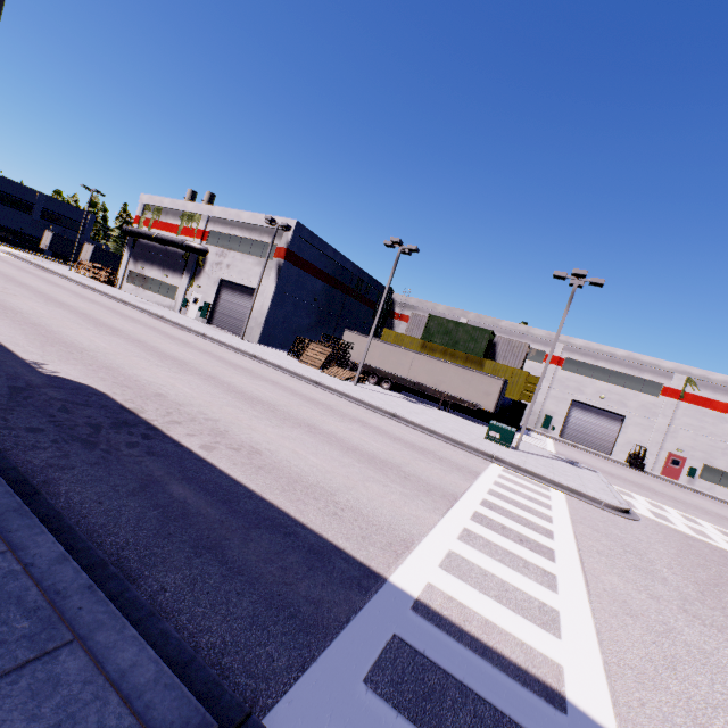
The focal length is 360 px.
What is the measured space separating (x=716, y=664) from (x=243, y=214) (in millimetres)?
37141

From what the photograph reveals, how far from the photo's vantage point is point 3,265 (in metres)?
28.1

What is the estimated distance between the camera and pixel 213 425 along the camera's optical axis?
8.95 metres

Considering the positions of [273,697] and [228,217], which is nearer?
[273,697]

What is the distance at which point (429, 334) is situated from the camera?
3616cm

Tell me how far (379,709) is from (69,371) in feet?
33.7

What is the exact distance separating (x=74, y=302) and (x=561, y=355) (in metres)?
43.6

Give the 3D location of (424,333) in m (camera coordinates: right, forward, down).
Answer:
(6.08, 36.38, -3.01)

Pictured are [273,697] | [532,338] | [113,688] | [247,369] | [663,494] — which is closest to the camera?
[113,688]

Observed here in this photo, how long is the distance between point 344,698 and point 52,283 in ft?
112

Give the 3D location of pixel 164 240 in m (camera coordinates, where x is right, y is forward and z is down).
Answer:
(-20.05, 36.56, -12.40)

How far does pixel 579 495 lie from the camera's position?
14.6 m

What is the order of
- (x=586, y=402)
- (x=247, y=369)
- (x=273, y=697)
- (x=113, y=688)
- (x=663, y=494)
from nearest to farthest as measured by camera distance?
(x=113, y=688)
(x=273, y=697)
(x=247, y=369)
(x=663, y=494)
(x=586, y=402)

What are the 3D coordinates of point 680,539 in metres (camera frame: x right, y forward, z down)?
(11.64, 13.38, 6.46)

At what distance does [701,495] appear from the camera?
31875mm

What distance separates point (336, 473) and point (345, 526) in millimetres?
2274

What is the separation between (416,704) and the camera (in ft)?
11.3

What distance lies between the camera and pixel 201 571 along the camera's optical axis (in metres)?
4.20

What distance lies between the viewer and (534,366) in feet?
137

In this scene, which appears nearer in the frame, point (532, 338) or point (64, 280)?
point (64, 280)

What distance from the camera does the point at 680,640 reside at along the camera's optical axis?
6.23 m

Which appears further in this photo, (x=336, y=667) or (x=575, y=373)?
(x=575, y=373)

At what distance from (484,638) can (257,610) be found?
2910 mm
